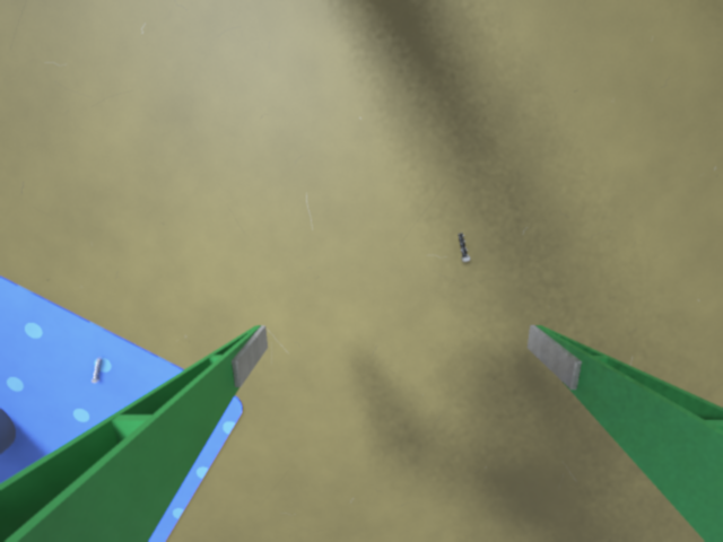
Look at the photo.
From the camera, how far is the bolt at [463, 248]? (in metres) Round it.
0.20 m
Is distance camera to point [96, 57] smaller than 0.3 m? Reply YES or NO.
YES
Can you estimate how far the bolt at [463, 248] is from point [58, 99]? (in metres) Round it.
0.28 m
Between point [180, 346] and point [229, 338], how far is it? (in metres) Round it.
0.04 m
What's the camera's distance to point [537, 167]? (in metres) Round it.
0.19 m
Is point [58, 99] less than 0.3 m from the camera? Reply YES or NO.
YES
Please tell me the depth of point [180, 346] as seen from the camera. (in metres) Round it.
0.23 m
